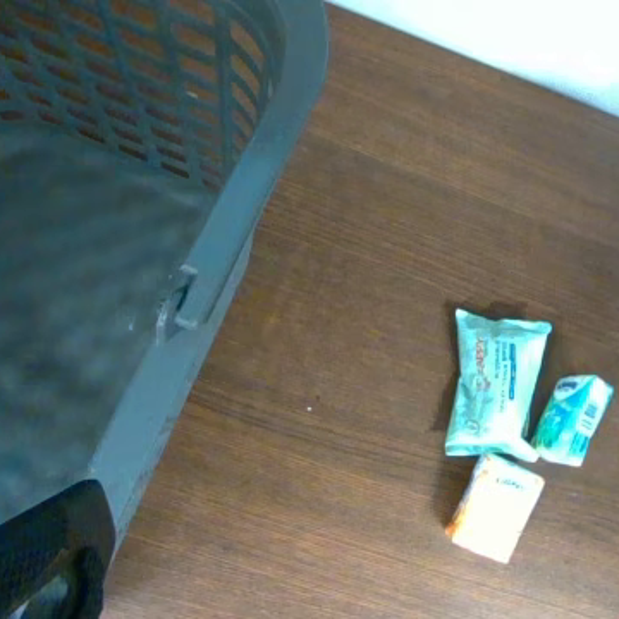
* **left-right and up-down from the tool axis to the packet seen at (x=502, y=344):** 9.7 cm to the right; 17.0 cm down
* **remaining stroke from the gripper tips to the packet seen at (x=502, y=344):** 35.7 cm
